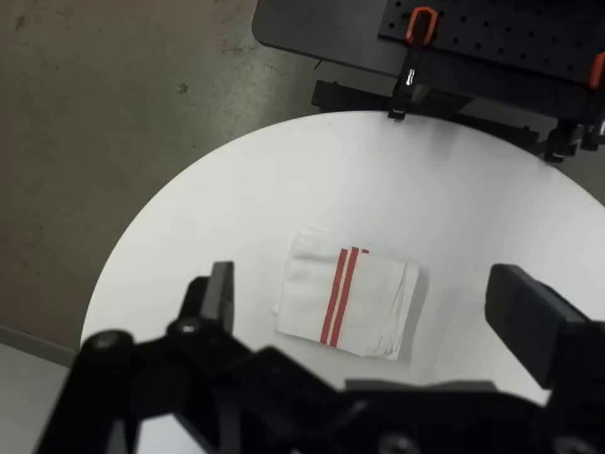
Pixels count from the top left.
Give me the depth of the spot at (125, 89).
About 159.7 cm.
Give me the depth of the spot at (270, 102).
About 154.2 cm.
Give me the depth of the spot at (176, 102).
About 157.9 cm.
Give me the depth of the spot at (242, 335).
About 72.0 cm.
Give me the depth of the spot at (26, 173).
About 167.6 cm.
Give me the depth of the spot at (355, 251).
About 67.3 cm.
